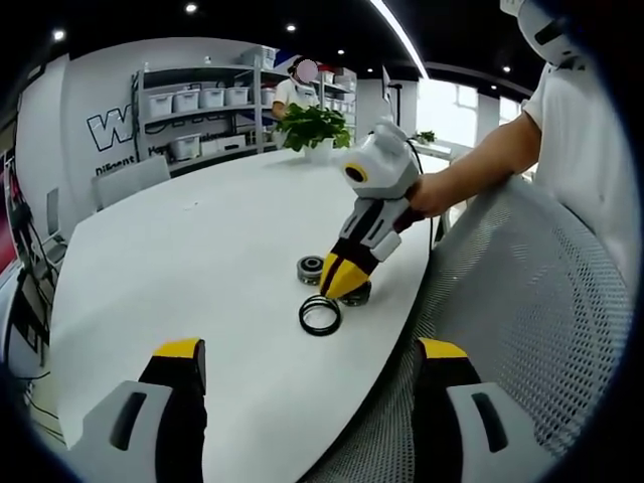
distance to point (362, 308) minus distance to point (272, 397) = 9.3 centimetres
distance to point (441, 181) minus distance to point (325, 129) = -63.6 centimetres
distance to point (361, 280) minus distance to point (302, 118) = -64.4 centimetres
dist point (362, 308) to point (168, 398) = 22.5 centimetres
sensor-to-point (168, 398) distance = 4.7 centimetres
